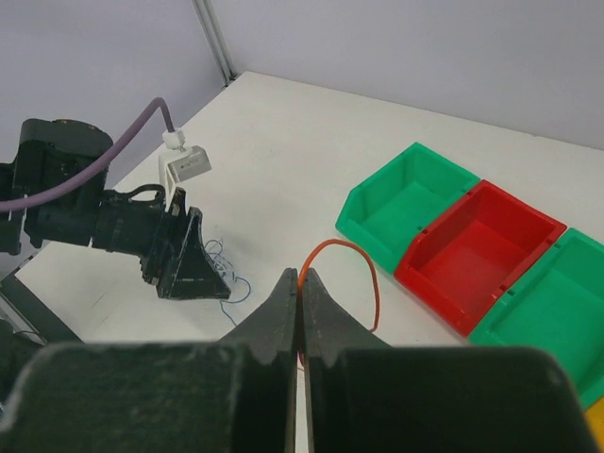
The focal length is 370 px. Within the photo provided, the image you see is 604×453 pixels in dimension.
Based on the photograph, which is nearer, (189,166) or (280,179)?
(189,166)

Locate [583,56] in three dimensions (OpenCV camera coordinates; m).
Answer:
(0.398, -0.249, 0.518)

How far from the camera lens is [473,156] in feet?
2.094

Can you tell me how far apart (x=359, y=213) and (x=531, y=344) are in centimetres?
28.4

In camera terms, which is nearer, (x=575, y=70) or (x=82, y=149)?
(x=82, y=149)

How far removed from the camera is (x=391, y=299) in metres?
0.512

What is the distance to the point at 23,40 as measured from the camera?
0.623 meters

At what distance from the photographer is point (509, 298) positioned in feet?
1.322

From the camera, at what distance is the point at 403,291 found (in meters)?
0.516

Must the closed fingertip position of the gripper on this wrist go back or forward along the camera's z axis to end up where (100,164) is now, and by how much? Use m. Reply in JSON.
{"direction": "forward", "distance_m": 0.161}

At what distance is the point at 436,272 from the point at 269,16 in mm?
639

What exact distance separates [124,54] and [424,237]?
0.717 m

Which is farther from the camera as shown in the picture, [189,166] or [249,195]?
[249,195]

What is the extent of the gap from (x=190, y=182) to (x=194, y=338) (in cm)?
33.3

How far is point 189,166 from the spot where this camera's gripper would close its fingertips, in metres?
0.274

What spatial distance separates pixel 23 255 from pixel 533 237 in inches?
35.99

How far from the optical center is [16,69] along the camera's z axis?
24.86 inches

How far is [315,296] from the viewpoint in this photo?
10.9cm

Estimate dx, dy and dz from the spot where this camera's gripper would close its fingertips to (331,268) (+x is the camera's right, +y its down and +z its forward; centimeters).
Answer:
(4.5, 3.8, 41.0)

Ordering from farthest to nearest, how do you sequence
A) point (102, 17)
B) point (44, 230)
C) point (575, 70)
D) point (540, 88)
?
1. point (102, 17)
2. point (540, 88)
3. point (575, 70)
4. point (44, 230)

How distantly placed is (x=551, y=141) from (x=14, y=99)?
93.9 cm

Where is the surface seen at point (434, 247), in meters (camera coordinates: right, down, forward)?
(0.183, 0.023, 0.512)

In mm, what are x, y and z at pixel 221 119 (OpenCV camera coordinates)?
(-189, -259, 848)

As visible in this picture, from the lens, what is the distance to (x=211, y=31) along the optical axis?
896 millimetres

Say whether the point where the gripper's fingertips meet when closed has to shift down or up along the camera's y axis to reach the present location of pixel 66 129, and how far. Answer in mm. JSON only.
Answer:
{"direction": "up", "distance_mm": 106}

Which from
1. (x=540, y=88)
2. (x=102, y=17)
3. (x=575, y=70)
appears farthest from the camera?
(x=102, y=17)

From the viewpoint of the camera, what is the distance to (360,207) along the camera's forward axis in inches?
22.21
